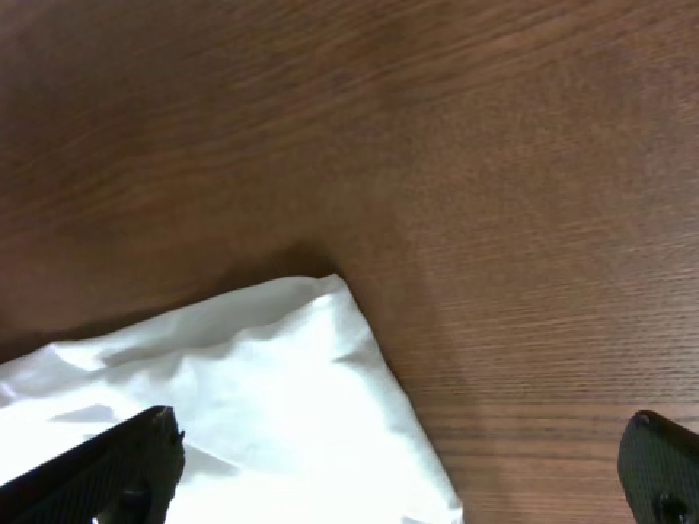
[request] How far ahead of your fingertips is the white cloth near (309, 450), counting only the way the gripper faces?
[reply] 12.2 cm.
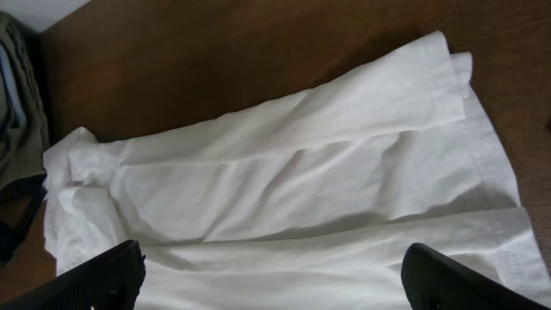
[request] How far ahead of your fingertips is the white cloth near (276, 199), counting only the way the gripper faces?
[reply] 17.6 cm.
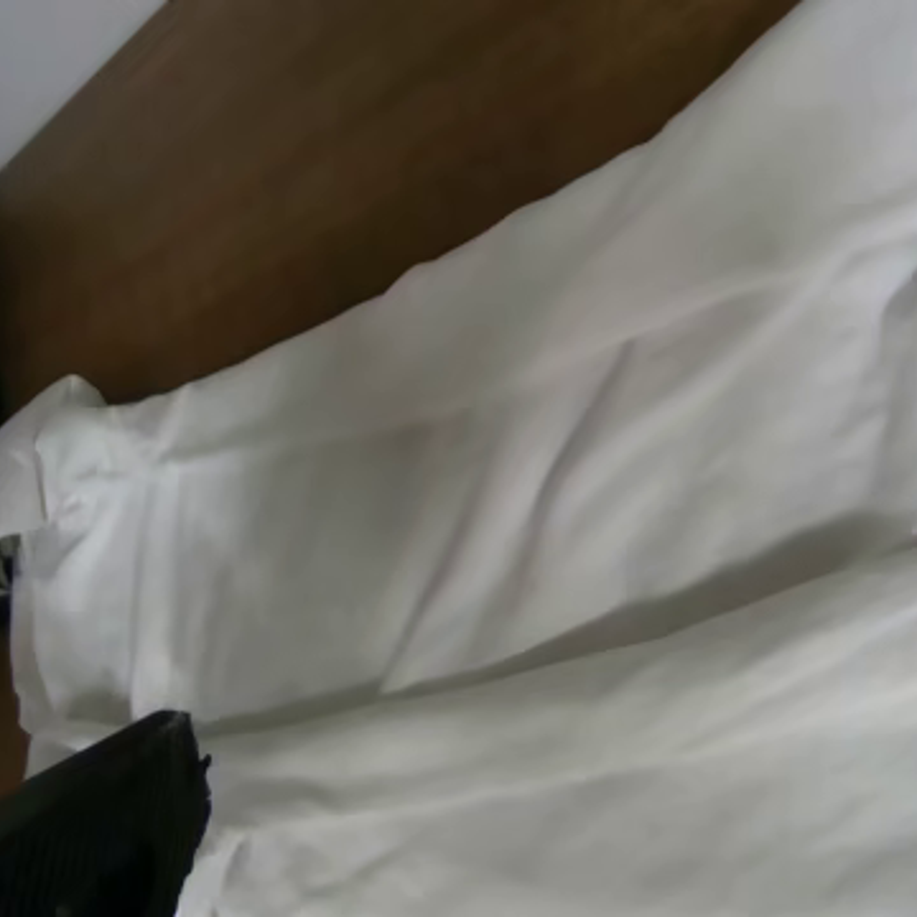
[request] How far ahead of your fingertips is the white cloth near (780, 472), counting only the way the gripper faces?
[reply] 14.4 cm.
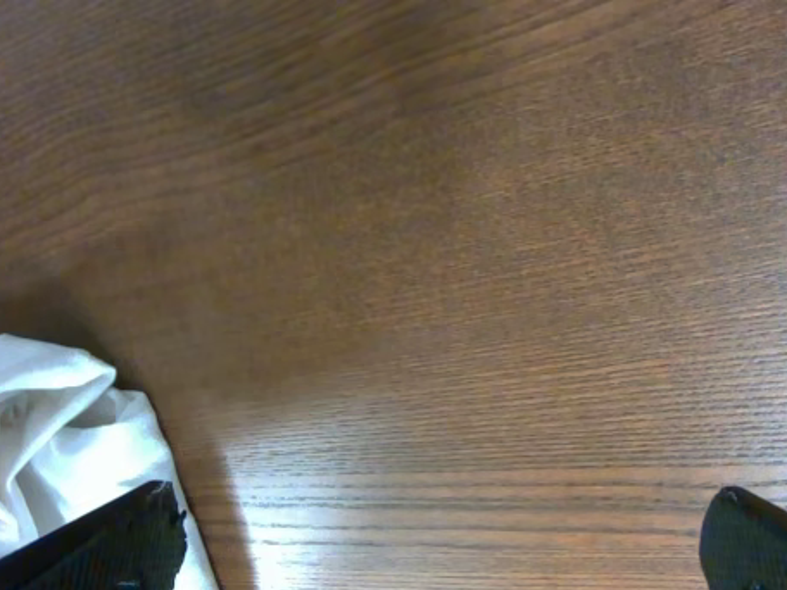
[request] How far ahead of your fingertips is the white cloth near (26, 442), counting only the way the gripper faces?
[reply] 12.5 cm.
